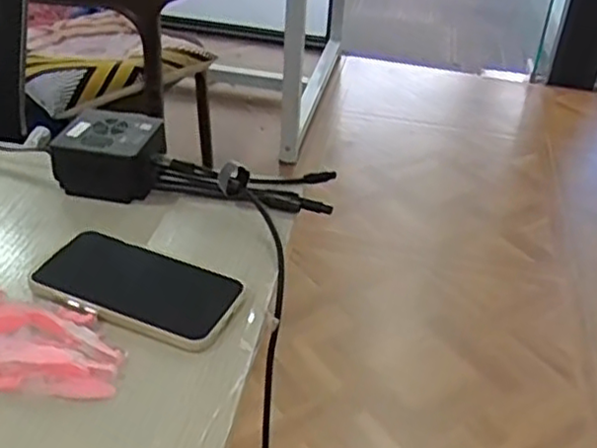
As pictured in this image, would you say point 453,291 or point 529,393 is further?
point 453,291

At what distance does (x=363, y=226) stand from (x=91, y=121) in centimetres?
125.0

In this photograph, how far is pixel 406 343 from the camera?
4.945 ft

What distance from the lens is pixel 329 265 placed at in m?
1.687

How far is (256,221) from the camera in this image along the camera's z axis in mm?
575

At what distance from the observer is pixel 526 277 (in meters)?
1.751

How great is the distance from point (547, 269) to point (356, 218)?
508 mm

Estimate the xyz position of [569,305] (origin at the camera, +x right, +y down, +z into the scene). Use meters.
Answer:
(0.655, 0.197, 1.647)

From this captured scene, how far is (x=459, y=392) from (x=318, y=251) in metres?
0.498

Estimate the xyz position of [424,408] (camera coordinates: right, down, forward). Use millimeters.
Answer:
(251, 365, 1367)

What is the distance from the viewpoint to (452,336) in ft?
4.935

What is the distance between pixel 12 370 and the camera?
1.421ft

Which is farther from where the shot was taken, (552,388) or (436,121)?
(436,121)

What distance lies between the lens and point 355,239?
1.763m

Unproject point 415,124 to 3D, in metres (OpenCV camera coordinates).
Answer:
(0.392, -0.331, 2.302)

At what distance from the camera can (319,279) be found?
1650 millimetres

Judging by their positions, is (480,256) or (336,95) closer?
(480,256)

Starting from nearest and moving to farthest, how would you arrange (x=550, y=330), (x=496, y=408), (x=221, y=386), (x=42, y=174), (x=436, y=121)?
(x=221, y=386) → (x=42, y=174) → (x=496, y=408) → (x=550, y=330) → (x=436, y=121)

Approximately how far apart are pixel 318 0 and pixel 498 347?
1678 millimetres

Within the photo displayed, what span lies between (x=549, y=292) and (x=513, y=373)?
1.182ft

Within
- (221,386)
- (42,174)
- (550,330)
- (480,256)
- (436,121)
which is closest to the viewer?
(221,386)

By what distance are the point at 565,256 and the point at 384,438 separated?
2.670 ft

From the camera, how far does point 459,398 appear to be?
138.4 centimetres
